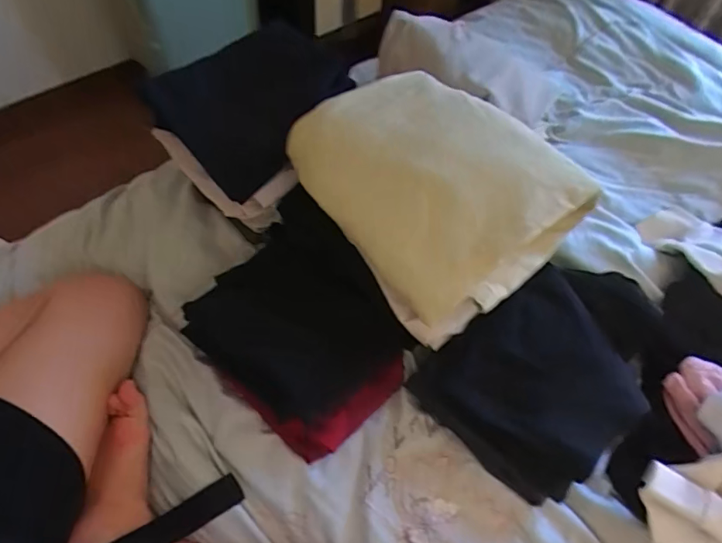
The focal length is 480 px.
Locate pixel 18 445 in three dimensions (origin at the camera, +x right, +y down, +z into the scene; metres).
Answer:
(-0.328, 0.167, 0.457)

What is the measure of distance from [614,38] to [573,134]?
0.37 m

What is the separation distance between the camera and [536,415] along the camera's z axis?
0.50 meters

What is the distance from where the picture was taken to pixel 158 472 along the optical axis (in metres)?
0.51

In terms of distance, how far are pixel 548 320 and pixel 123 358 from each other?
0.51 m

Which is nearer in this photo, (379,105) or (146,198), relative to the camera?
(379,105)

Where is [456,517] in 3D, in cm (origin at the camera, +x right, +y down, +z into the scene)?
(9.9, 25.4, 49.2)

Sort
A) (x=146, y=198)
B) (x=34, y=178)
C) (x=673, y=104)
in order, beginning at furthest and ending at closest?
(x=34, y=178) > (x=673, y=104) > (x=146, y=198)

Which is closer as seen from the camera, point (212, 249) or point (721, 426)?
point (721, 426)

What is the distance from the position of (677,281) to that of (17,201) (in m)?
1.98

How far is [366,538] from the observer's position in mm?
482

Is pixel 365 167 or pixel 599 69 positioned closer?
pixel 365 167

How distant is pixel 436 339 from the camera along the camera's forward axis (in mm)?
544

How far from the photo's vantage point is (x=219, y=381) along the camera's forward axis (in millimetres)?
551

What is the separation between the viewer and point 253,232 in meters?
0.66

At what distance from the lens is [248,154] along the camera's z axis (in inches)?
25.45

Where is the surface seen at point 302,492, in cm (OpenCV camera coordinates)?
(-6.1, 23.0, 49.5)

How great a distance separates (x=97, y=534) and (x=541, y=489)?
46.0cm

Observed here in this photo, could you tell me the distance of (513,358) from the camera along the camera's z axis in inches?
20.56

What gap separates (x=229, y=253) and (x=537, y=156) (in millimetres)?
402

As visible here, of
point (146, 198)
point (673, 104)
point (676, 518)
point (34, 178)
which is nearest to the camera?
point (676, 518)

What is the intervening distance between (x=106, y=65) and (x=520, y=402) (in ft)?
4.72

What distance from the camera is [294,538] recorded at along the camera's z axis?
0.49 metres
